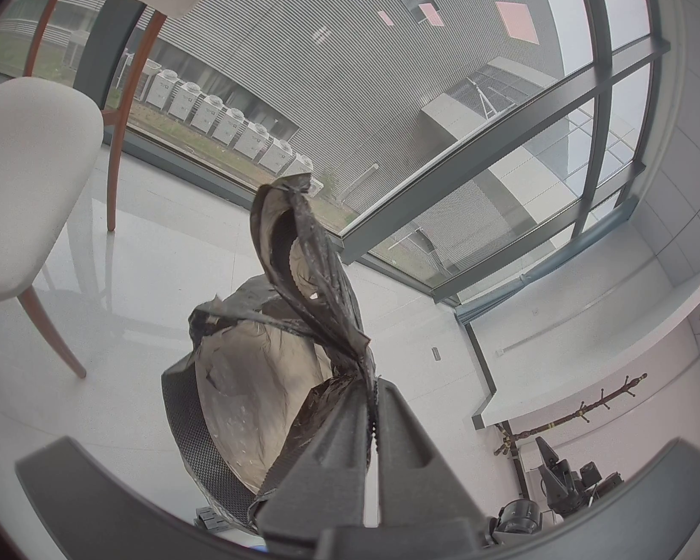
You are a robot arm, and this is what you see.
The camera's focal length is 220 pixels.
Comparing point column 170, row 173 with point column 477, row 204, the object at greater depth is point column 477, row 204.
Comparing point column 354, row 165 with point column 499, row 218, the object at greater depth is point column 499, row 218.
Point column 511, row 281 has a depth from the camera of 2.35 m.
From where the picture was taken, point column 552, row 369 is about 1.99 m away.
